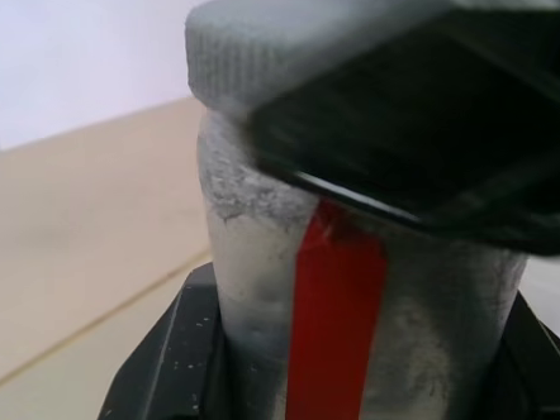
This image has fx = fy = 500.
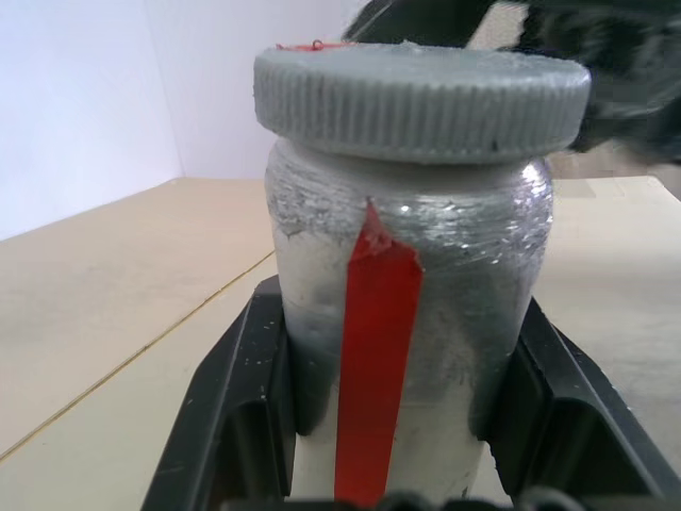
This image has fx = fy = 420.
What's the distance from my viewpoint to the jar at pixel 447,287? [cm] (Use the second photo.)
5.5cm
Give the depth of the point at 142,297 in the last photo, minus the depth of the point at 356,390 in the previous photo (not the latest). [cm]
26.9cm
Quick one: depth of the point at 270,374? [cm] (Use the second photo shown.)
6.0cm
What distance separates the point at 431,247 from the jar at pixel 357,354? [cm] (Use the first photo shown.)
1.5cm
